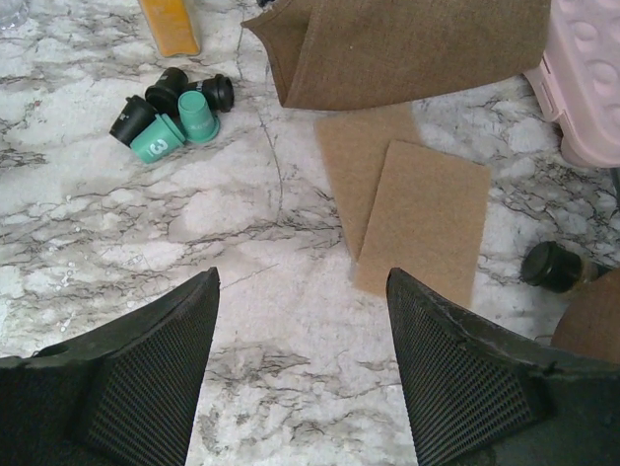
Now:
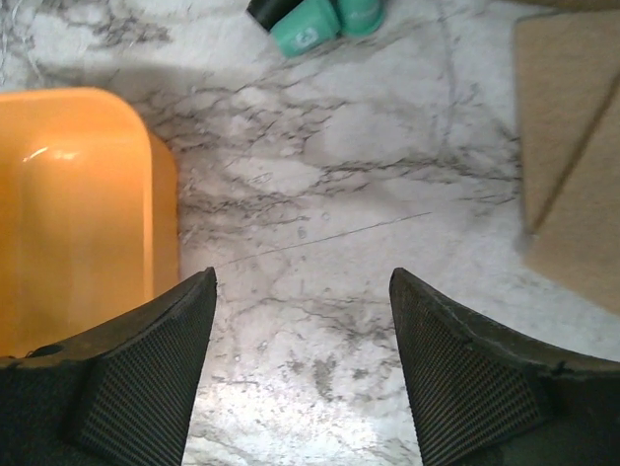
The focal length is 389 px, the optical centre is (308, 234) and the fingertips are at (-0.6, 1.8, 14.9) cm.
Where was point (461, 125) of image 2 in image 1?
[290, 194]
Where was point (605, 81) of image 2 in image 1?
[380, 151]
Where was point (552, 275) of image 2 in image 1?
[382, 293]
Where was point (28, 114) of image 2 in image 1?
out of view
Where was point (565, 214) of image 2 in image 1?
[374, 244]
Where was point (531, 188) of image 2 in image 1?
[348, 230]
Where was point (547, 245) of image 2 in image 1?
[368, 269]
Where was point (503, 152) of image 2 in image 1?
[324, 209]
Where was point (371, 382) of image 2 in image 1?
[253, 424]
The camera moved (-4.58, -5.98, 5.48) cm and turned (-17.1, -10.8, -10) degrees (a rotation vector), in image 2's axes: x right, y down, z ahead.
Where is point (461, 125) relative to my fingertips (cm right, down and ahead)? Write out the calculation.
Same point in image 1: (290, 194)
Lens distortion: small
With the camera's turn undone = (290, 194) rotated by (17.1, 10.8, 10) degrees = (384, 72)
Shift in x = 384 - 461 = -77 px
Pixels from centre = 384 - 308 = 76 px
Depth = (focal length × move right - pixels from centre × move ahead) / shift = (389 × (-4.58) - 76 × 5.48) / (-77) = (-1781.62 - 416.48) / (-77) = -2198.1 / (-77) = 28.5 cm
Right of the camera ≈ 11.4 cm
Down from the camera ≈ -8.0 cm
Offset = (right, down, depth) - fingertips = (11.4, -8.0, 28.5) - (-0.6, 1.8, 14.9) = (12.0, -9.8, 13.6) cm
Would closing now pinch that exact spot? no
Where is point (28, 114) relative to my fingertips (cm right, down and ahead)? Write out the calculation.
Same point in image 1: out of view, so can't triangulate
Estimated depth ≈ 26.8 cm
Right of the camera ≈ -19.7 cm
Down from the camera ≈ -8.4 cm
Offset = (right, down, depth) - fingertips = (-19.7, -8.4, 26.8) - (-0.6, 1.8, 14.9) = (-19.1, -10.2, 11.9) cm
Would closing now pinch that exact spot? no
